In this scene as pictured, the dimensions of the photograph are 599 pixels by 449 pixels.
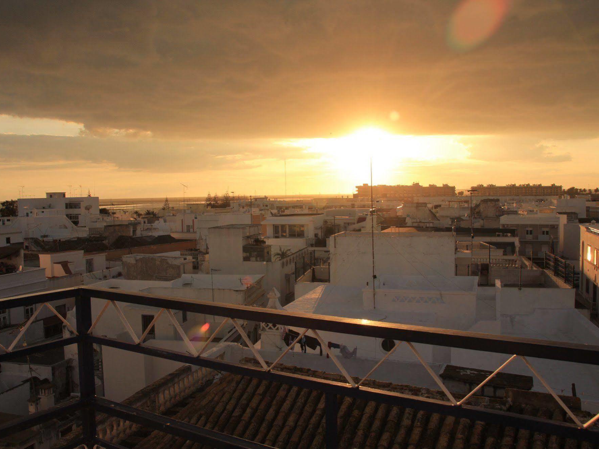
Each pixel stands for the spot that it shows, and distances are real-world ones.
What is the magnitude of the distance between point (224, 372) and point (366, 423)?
3.00m

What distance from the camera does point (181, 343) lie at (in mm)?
10961

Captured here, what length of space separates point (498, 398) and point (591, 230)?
16.9m

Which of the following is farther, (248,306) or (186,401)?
(186,401)

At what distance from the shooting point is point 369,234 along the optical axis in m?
14.8

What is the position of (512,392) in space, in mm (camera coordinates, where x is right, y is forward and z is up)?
(2421, 5010, -1921)

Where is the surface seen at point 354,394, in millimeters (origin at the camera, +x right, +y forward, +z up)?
(233, 1863, -724)

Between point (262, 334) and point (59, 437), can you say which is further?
point (262, 334)

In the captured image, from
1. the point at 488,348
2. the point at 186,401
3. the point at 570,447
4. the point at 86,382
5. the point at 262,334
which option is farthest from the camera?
the point at 262,334

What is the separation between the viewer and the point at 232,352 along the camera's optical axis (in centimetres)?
889

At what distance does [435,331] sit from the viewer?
1.71m

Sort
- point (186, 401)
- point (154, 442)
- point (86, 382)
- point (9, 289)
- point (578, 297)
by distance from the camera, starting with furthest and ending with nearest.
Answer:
point (578, 297) → point (9, 289) → point (186, 401) → point (154, 442) → point (86, 382)

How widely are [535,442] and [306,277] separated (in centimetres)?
1376

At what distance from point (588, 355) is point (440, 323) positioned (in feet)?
30.7

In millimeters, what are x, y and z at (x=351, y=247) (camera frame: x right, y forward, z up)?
(1703, 14433, -765)

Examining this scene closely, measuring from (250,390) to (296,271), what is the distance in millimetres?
17290

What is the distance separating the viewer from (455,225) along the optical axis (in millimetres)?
30507

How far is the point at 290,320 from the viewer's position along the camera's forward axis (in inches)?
77.1

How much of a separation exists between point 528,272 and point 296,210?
3636 centimetres

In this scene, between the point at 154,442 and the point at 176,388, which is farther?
the point at 176,388

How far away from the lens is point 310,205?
69086 millimetres

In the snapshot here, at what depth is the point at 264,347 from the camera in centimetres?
979

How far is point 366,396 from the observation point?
1.83m
